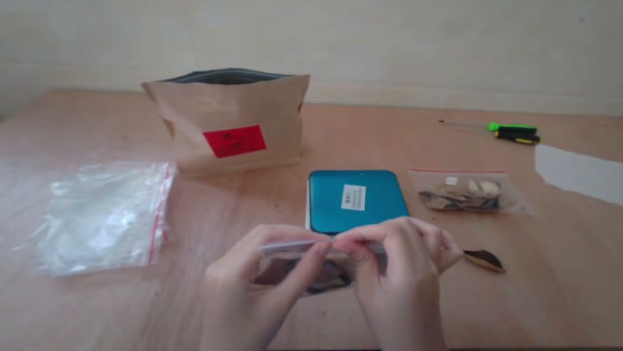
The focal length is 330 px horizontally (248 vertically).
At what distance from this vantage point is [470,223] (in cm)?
46.2

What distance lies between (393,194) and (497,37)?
417 mm

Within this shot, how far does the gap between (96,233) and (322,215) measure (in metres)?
0.26

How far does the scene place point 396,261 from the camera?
0.772ft

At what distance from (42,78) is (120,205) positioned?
465 millimetres

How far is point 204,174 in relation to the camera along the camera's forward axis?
527 mm

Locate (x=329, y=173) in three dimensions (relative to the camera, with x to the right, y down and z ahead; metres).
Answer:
(0.027, -0.005, 0.488)

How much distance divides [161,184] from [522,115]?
2.322 ft

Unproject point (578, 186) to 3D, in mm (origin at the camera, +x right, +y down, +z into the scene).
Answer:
(437, 24, 519)

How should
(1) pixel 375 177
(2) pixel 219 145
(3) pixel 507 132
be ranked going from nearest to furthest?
1. (2) pixel 219 145
2. (1) pixel 375 177
3. (3) pixel 507 132

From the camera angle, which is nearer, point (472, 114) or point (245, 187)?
point (245, 187)

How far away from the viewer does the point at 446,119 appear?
0.64 m

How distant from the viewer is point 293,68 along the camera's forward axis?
0.59 metres

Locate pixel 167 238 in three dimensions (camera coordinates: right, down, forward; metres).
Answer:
(-0.165, 0.094, 0.430)

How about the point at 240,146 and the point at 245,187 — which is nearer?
the point at 240,146

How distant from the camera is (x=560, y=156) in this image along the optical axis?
1.858 feet

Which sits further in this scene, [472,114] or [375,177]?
[472,114]

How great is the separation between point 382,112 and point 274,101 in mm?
337

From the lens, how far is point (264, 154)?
48.7cm

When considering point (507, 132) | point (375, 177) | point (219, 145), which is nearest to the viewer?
point (219, 145)

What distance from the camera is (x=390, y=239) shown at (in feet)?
0.79

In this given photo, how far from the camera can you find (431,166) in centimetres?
54.7

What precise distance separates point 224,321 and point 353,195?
0.26 m
